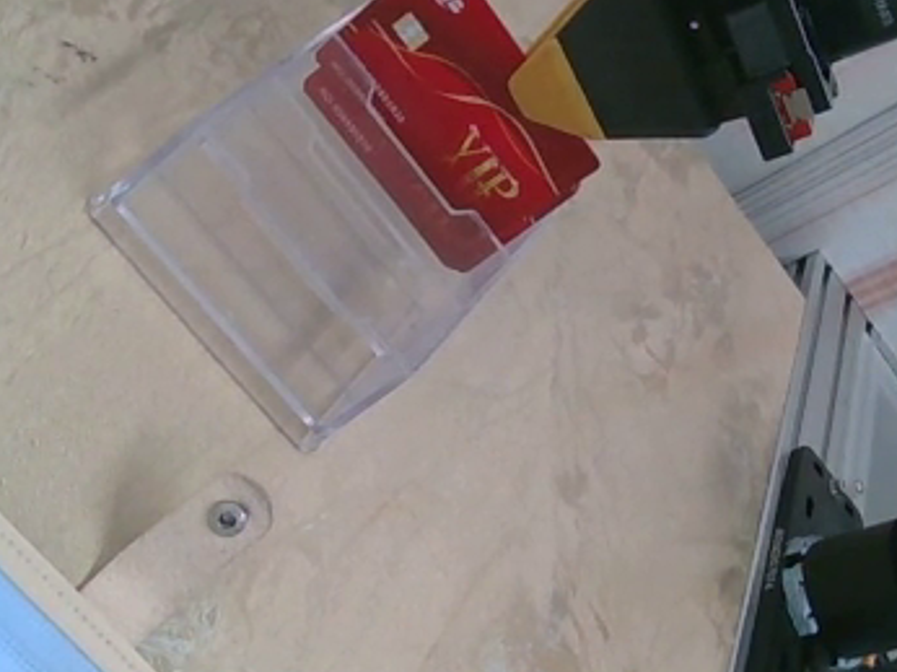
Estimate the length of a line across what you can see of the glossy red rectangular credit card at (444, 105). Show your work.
Real span ≈ 9.4 cm
Edges: (367, 9), (537, 222)
Span in pixels = √((537 - 367)² + (222 - 9)²) = 273 px
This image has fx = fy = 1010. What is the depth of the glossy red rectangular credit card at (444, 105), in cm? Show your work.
Depth = focal length · real span / span in pixels = 1010 · 9.4 / 273 = 34.8 cm
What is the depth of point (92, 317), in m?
0.303
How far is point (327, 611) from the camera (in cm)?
32.5
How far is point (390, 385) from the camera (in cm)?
38.2
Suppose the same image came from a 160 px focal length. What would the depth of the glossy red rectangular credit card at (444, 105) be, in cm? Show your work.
Depth = focal length · real span / span in pixels = 160 · 9.4 / 273 = 5.5 cm
